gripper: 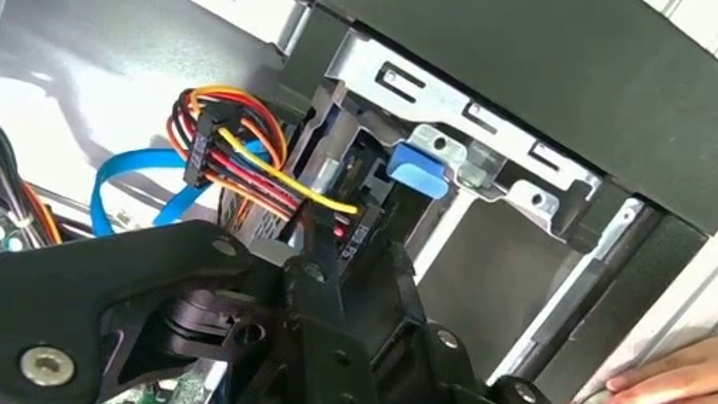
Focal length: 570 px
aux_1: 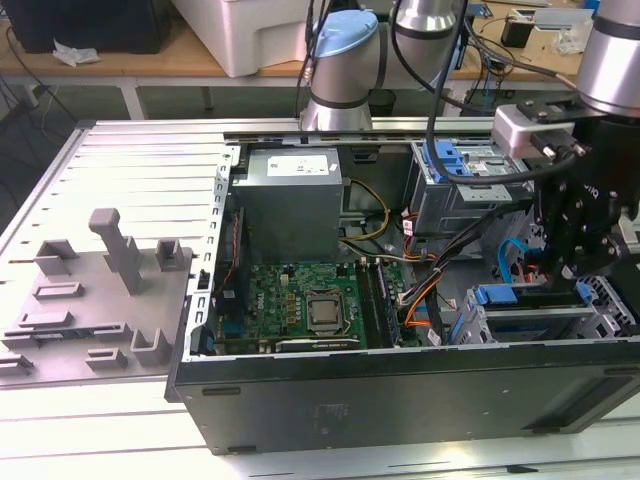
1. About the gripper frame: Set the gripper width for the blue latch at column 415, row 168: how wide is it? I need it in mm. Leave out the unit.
10
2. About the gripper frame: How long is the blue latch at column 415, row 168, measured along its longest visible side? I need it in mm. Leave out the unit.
18
